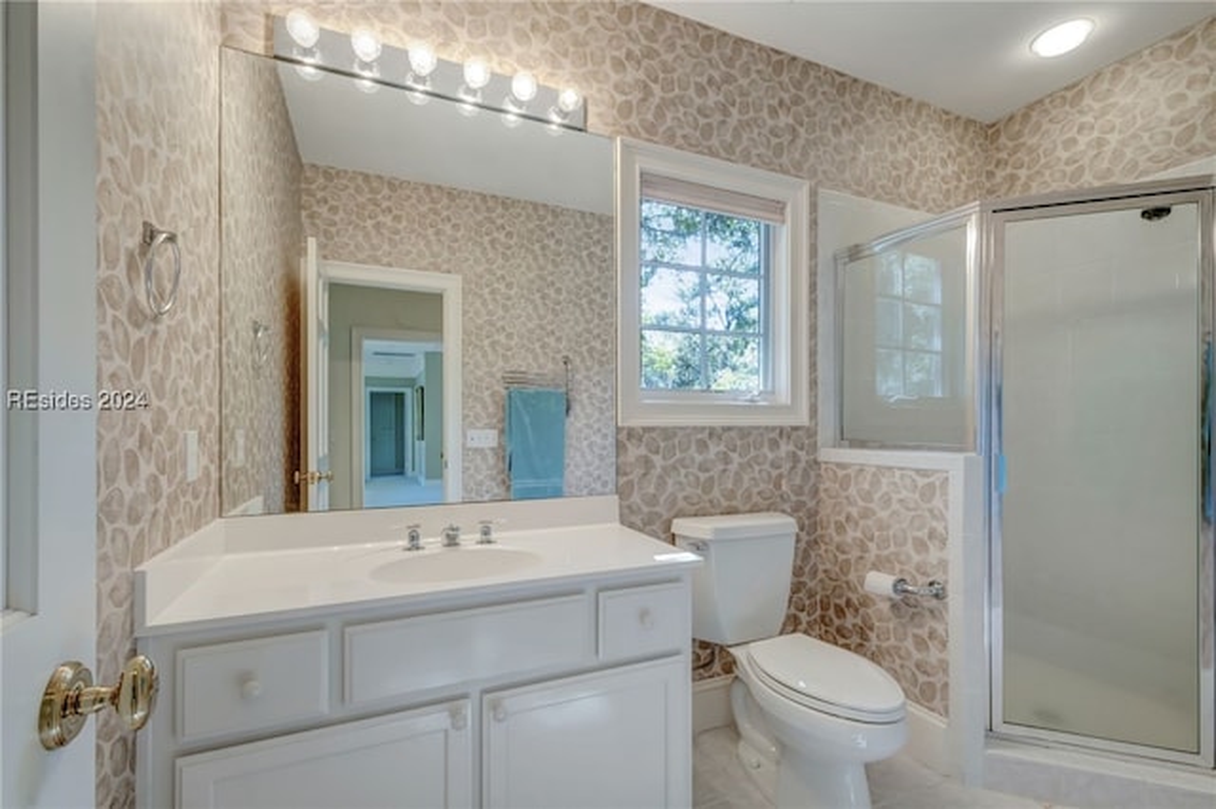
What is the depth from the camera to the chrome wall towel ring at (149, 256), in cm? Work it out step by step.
Opposite edges: (149, 222), (158, 319)
Actual size parallel to the image plane ≈ 17.8 cm
Size in pixels = √((158 − 149)² + (319 − 222)²) = 97 px
Focal length ≈ 550 px
Distance = focal length × actual size / size in pixels = 550 × 17.8 / 97 = 100.9 cm
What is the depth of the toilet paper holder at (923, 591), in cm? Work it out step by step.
Opposite edges: (893, 587), (946, 591)
Actual size parallel to the image plane ≈ 17.8 cm
Size in pixels = √((946 − 893)² + (591 − 587)²) = 53 px
Distance = focal length × actual size / size in pixels = 550 × 17.8 / 53 = 184.7 cm
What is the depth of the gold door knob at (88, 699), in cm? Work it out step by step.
Opposite edges: (38, 711), (158, 682)
Actual size parallel to the image plane ≈ 10.6 cm
Size in pixels = √((158 − 38)² + (711 − 682)²) = 123 px
Distance = focal length × actual size / size in pixels = 550 × 10.6 / 123 = 47.4 cm
